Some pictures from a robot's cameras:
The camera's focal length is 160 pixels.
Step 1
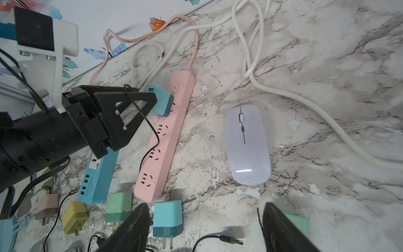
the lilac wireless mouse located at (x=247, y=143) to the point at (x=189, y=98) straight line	14.5 centimeters
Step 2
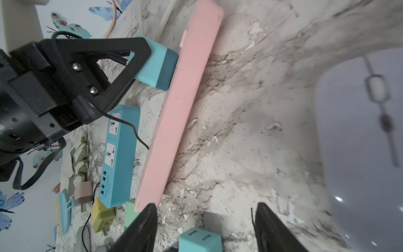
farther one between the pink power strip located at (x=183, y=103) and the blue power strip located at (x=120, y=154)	the blue power strip
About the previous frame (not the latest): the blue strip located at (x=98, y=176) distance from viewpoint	31.2 centimeters
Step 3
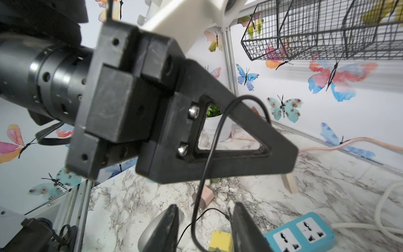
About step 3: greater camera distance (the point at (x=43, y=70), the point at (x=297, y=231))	the point at (x=297, y=231)
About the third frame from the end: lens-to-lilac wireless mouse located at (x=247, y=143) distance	21.7 centimeters
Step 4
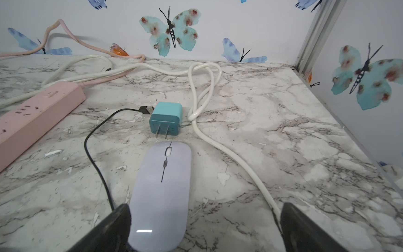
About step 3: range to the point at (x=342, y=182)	36.3 centimeters
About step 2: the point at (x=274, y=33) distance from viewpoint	14.0 centimeters
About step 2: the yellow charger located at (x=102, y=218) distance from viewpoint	27.4 centimeters
